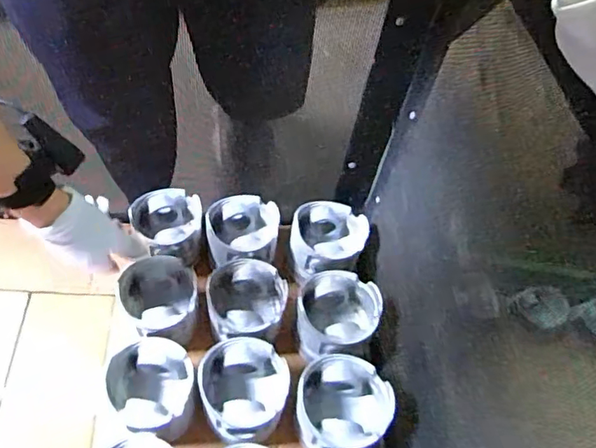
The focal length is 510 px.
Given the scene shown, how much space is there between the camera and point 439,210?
531 mm

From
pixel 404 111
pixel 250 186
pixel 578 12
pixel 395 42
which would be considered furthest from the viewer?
pixel 250 186

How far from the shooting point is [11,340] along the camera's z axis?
59.2 centimetres

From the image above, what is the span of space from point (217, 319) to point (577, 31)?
44.1 centimetres

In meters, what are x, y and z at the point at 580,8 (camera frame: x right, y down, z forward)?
(0.123, -0.097, 0.240)

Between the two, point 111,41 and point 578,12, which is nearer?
point 578,12

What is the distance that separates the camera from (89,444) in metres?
0.551

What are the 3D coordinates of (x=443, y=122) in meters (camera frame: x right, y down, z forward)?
(0.134, -0.098, 0.501)

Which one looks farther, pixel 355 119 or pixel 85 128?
pixel 85 128

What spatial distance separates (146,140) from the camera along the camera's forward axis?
0.735 metres

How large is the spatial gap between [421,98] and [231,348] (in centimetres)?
32.8

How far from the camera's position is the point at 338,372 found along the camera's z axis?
0.564m

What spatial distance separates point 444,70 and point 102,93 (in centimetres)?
43.4

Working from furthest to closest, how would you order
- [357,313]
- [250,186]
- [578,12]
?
[250,186] → [357,313] → [578,12]

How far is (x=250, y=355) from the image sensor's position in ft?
1.820

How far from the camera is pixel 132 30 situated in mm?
592

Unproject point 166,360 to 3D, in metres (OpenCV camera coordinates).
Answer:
(-0.143, 0.145, 0.537)

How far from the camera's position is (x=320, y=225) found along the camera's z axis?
27.42 inches

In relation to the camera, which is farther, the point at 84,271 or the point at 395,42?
the point at 84,271

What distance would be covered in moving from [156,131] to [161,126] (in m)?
0.010

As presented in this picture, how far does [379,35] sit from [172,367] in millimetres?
409

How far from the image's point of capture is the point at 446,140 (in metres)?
0.501

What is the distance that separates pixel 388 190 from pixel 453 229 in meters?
0.137
